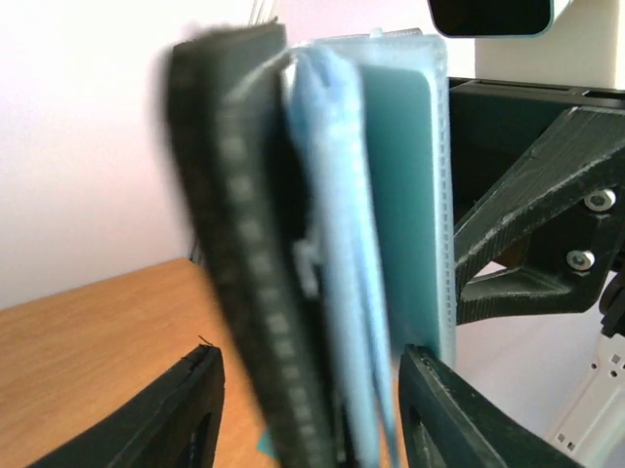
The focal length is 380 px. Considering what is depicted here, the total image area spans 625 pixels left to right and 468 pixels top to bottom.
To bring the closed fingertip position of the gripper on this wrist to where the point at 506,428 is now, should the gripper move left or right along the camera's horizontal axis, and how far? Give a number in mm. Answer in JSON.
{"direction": "right", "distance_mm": 31}

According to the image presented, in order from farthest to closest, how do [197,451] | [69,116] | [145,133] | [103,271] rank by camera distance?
[103,271] → [145,133] → [69,116] → [197,451]

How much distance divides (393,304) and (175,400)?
0.168 ft

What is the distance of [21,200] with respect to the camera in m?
0.56

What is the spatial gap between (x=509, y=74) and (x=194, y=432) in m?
0.16

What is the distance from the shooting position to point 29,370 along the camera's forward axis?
1.694ft

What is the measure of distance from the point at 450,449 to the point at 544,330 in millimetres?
763

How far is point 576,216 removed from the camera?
0.12 metres

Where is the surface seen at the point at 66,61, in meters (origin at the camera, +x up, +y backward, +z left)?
(0.238, -0.532, 0.341)

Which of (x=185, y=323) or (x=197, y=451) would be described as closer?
(x=197, y=451)

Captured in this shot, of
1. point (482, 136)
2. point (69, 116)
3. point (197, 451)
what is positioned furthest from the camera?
point (69, 116)

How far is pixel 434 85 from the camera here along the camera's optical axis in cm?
7.3

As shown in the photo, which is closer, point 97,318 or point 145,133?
point 97,318

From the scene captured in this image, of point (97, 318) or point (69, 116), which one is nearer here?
point (69, 116)

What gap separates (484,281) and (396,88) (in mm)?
69

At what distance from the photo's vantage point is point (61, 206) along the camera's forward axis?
61.6cm

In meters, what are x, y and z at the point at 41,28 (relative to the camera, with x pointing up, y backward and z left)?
(0.262, -0.489, 0.346)

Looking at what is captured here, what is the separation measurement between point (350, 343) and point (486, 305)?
2.03 inches

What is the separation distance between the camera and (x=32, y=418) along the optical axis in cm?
45.7

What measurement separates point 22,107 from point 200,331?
0.45 metres

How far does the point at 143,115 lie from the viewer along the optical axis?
681 millimetres

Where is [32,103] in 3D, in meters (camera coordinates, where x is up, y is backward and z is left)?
(0.174, -0.517, 0.378)

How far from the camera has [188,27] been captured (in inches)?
27.00

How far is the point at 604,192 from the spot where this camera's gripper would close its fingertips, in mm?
95

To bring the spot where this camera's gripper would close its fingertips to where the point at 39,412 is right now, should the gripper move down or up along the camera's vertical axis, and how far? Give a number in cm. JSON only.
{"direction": "down", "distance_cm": 19.0}

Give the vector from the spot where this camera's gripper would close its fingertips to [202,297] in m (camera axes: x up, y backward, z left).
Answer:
(-0.110, -0.726, 0.230)

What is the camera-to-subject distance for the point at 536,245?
4.85 inches
